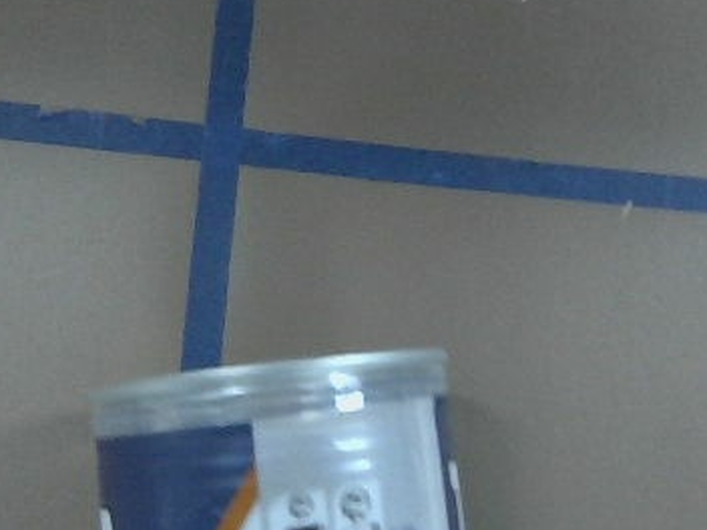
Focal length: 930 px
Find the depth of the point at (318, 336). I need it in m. Somewhere near 0.239m.
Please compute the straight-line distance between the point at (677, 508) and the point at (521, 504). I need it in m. About 0.043m apart.
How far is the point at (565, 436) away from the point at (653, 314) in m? It's about 0.041m.
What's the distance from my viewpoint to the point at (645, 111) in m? 0.258m or so.
